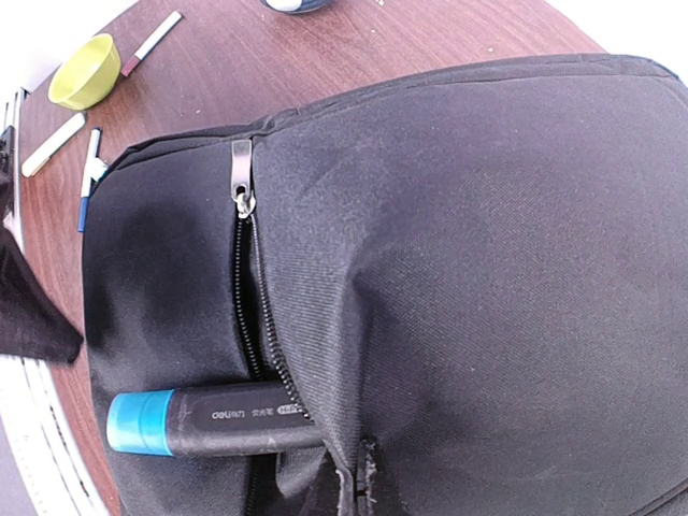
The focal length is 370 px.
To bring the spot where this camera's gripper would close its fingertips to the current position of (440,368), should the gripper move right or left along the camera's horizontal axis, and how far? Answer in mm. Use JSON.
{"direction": "right", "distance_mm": 28}

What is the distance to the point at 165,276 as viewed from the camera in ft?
0.45

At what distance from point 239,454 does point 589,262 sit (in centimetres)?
14.9

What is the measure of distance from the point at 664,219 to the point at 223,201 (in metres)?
0.20

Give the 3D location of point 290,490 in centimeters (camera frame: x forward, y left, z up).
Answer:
(11.3, 2.1, -8.5)

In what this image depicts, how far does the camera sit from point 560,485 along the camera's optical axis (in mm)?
115

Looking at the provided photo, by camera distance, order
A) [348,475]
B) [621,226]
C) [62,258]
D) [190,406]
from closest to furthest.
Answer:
1. [348,475]
2. [190,406]
3. [621,226]
4. [62,258]

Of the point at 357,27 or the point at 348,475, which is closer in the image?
the point at 348,475

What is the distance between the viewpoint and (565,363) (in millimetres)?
117

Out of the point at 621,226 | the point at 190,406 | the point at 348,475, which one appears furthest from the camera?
the point at 621,226

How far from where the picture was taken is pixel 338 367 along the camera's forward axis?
8.9cm

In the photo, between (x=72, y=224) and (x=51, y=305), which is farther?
(x=72, y=224)

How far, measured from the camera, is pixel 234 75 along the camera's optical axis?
34.1 cm

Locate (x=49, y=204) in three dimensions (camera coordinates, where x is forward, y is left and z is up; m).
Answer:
(0.342, 0.369, 0.063)

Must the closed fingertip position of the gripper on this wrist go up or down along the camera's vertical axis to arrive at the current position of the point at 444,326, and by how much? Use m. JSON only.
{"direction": "up", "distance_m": 0.031}

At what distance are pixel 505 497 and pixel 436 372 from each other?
66 millimetres

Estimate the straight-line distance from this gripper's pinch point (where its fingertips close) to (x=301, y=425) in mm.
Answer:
21

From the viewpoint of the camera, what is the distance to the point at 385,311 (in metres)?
0.11

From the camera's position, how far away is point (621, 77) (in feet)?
0.52

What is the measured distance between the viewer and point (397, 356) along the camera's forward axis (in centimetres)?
11.2

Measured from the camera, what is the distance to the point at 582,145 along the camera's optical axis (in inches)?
5.43

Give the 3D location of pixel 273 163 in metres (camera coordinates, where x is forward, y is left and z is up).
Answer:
(0.136, 0.029, 0.035)

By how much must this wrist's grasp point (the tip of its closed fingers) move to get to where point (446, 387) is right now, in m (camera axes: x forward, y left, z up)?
(0.023, -0.031, 0.010)

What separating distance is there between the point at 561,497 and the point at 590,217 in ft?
0.40

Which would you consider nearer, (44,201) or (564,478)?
(564,478)

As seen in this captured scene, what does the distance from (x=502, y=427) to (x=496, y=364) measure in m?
0.03

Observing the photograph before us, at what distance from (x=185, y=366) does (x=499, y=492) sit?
0.438 feet
